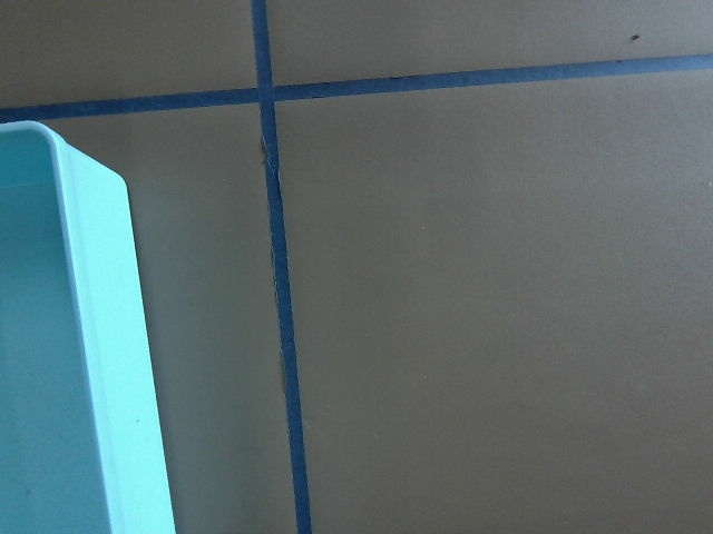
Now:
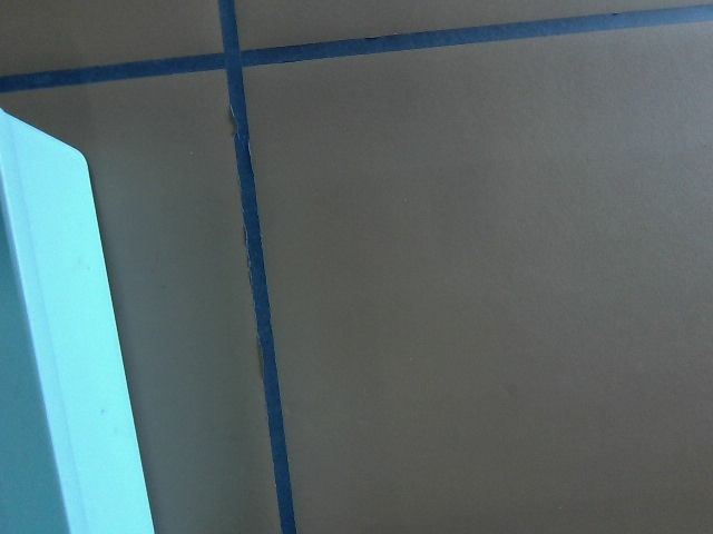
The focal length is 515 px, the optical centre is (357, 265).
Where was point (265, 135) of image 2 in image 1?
[294, 164]
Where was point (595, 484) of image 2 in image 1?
[598, 501]
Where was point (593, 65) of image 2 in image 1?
[599, 106]
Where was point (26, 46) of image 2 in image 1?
[73, 76]
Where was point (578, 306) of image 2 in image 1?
[583, 330]
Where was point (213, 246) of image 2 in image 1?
[241, 266]
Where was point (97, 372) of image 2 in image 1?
[133, 383]
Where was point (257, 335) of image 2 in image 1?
[281, 351]
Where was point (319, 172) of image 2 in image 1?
[343, 200]
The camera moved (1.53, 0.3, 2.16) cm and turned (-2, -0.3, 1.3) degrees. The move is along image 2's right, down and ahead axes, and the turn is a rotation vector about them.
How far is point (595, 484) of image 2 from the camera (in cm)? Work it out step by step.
In image 1: (598, 501)
Lens distortion: small
Corrected for the turn = (598, 501) rotated by (2, 0.3, -1.3) degrees = (603, 475)
Parallax in y = 475 - 484 = -9 px, too small to triangulate
Depth ≈ 35.1 cm
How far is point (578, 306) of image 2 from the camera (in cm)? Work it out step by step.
In image 1: (583, 330)
Lens distortion: small
Corrected for the turn = (583, 330) rotated by (2, 0.3, -1.3) degrees = (587, 307)
Parallax in x = 587 - 578 = 9 px, too small to triangulate
Depth ≈ 34.3 cm
